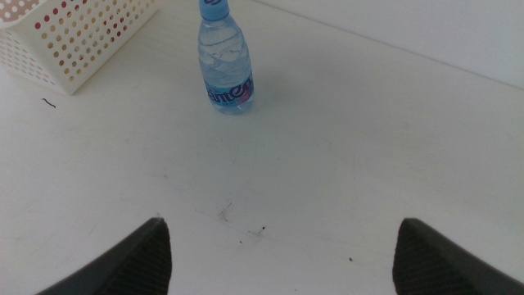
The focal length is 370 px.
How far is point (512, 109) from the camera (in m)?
0.52
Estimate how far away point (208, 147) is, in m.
0.50
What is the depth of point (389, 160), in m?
0.48
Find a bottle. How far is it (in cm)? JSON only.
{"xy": [223, 46], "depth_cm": 43.9}
